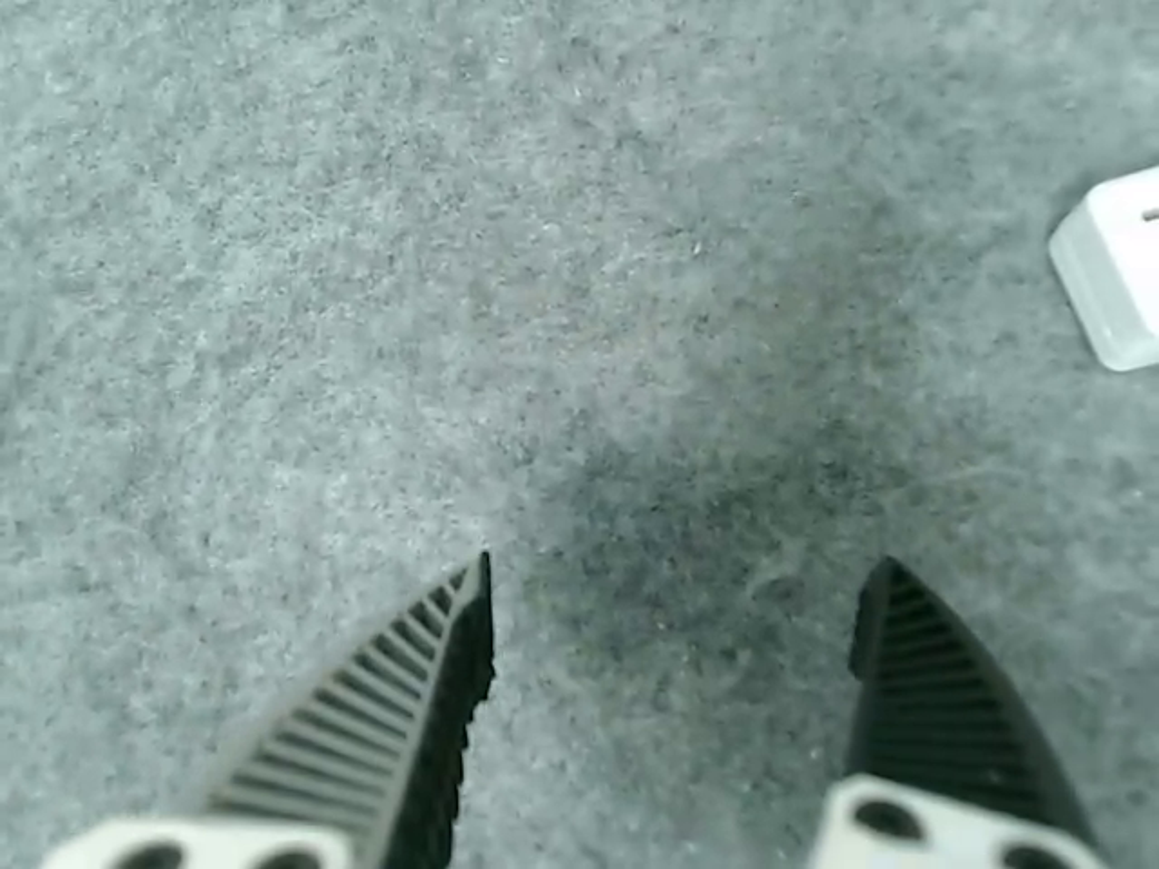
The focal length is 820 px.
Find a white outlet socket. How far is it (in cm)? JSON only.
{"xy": [1114, 272], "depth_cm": 11.5}
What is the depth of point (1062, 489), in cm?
13.0
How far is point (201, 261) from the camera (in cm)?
15.2
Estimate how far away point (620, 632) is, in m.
0.134
